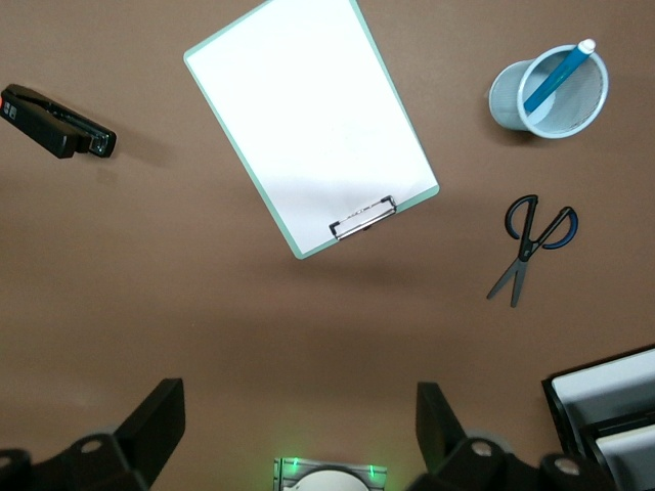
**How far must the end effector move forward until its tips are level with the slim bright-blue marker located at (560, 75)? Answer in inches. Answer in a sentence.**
Looking down the gripper's axis, the fingertips are behind the slim bright-blue marker located at (560, 75) by 10.4 in.

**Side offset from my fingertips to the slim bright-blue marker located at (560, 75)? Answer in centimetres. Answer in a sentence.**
The horizontal offset in the image from the tool tip to the slim bright-blue marker located at (560, 75) is 25.1 cm to the right.

